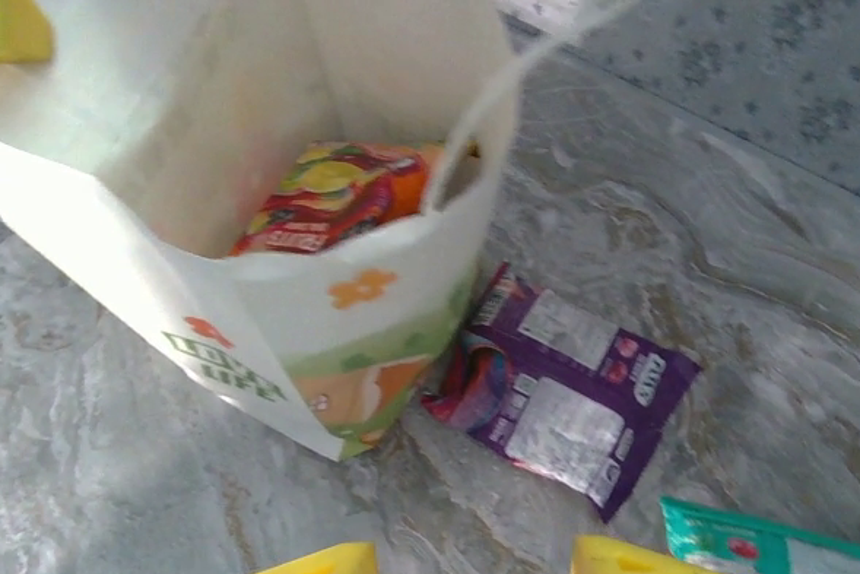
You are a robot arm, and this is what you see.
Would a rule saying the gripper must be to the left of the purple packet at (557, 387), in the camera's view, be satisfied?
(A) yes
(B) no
(A) yes

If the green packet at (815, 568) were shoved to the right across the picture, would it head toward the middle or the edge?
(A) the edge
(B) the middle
(A) the edge

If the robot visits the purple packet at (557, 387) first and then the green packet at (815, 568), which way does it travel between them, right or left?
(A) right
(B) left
(A) right

